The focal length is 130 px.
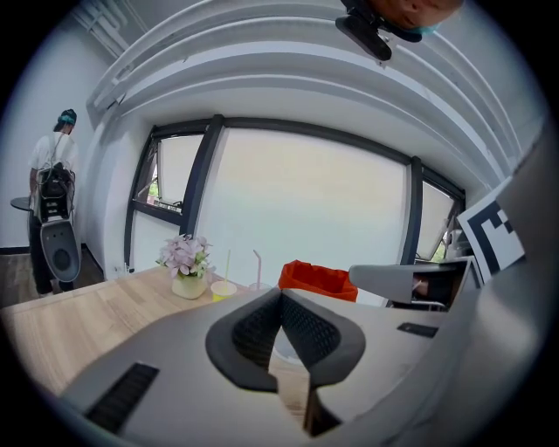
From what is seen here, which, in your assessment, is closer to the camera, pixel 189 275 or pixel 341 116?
pixel 189 275

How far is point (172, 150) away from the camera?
3.285 feet

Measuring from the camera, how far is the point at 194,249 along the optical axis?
1.040 feet

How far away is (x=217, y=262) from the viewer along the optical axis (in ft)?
2.960

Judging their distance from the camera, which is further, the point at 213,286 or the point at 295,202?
the point at 295,202

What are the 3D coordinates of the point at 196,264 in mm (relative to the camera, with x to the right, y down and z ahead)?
(-224, 122, 320)

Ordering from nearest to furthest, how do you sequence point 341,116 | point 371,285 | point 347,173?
point 371,285 → point 341,116 → point 347,173

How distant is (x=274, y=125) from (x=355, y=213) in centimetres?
87.0

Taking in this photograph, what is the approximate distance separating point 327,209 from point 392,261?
0.674 m

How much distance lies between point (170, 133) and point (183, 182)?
0.537 m

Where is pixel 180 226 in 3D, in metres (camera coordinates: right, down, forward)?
(-0.712, 0.041, 0.831)

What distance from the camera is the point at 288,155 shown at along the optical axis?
88.8 centimetres

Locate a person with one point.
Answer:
(63, 152)

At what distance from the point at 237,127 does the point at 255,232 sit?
871 millimetres

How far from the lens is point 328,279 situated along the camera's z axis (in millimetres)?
331

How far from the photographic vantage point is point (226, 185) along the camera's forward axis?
3.007 feet

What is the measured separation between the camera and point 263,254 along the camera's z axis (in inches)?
34.48

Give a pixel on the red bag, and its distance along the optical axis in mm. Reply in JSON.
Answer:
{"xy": [318, 278], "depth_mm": 347}

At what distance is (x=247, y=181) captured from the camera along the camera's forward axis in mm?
905
